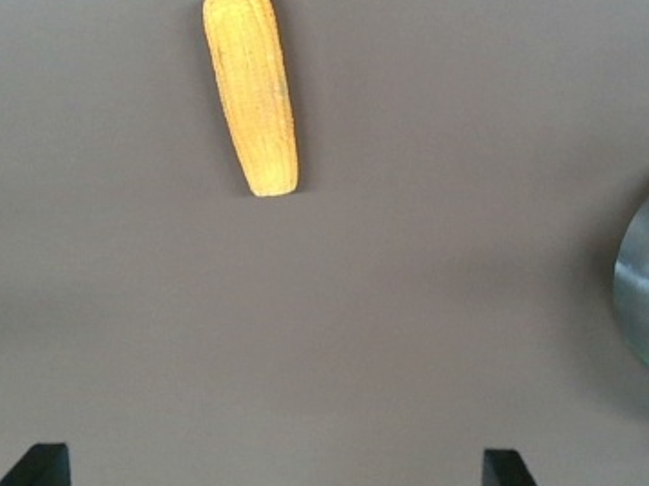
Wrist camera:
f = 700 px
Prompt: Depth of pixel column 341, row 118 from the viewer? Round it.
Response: ~55 cm

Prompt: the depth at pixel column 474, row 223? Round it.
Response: ~57 cm

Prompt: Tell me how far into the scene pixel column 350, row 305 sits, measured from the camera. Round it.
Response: ~60 cm

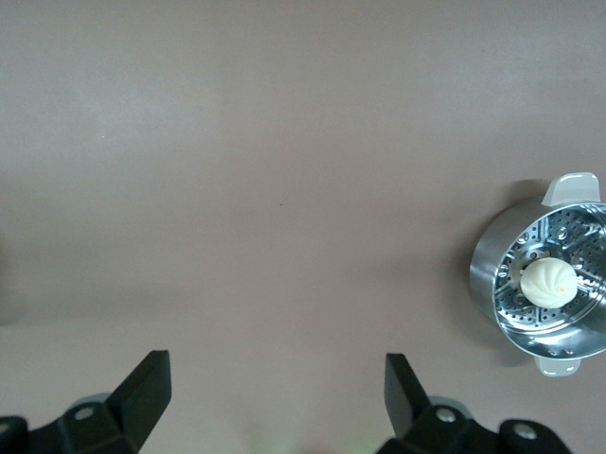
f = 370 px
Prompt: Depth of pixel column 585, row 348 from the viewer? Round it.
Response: ~55 cm

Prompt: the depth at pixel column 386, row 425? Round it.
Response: ~66 cm

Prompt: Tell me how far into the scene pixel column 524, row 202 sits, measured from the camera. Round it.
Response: ~55 cm

